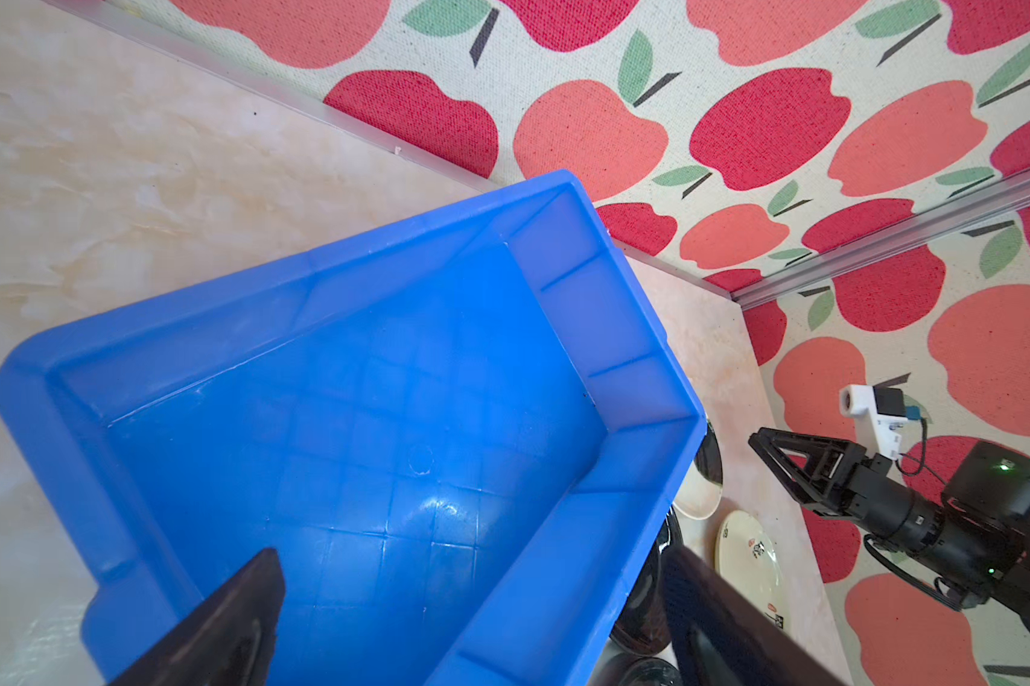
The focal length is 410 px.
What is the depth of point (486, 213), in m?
0.27
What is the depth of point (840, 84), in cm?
41.1
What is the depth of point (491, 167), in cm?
46.0
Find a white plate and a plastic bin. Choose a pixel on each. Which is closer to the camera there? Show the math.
White plate: pixel (746, 563), depth ~ 49.5 cm
Plastic bin: pixel (413, 405), depth ~ 29.6 cm
Compare the depths: 29.6 < 49.5
Closer: plastic bin
